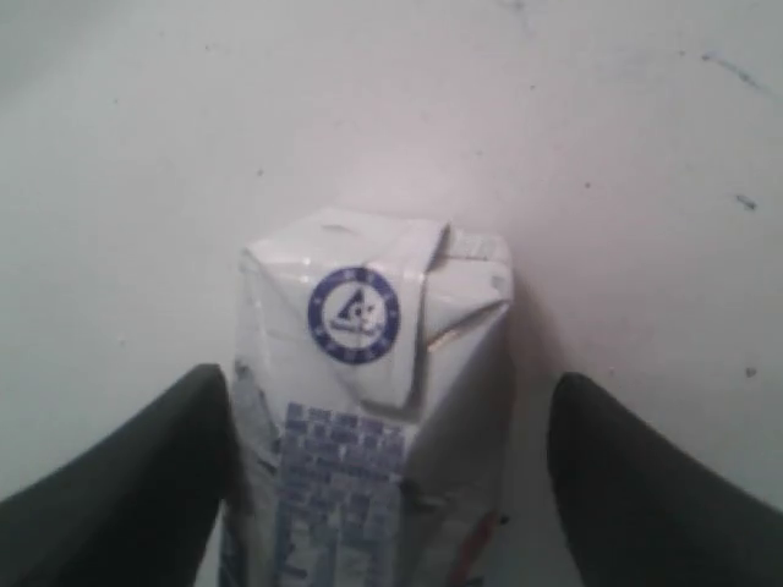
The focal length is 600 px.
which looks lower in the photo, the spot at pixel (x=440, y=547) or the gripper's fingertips The spot at pixel (x=440, y=547)
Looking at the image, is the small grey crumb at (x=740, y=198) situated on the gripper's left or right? Right
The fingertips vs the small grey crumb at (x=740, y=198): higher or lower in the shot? Lower
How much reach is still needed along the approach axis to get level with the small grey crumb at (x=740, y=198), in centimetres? 1.1 centimetres
